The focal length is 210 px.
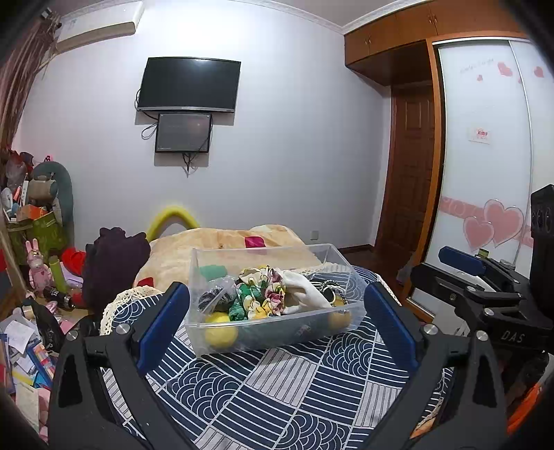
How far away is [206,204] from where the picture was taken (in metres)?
1.571

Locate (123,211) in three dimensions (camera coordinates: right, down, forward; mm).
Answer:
(-1167, -93, 1304)

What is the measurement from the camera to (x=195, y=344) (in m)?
0.215

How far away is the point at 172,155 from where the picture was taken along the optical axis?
1353 mm

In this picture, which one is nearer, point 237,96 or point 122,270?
point 122,270

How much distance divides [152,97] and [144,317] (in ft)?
5.271

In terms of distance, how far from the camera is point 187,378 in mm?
193

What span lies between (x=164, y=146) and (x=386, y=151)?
2.203m

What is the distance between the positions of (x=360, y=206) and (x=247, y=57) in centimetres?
186.6

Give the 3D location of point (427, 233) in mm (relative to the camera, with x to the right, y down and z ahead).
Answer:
(988, 65, 1149)

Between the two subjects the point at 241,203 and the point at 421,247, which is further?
the point at 241,203

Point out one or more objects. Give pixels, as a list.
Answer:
- clear plastic bin [346, 313]

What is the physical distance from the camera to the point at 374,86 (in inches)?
73.04

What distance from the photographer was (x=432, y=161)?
1.563m

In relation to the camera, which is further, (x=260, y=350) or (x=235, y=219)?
(x=235, y=219)

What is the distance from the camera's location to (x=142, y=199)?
1.348 meters

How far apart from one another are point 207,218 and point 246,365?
1484 mm

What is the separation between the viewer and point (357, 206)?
220.0 centimetres
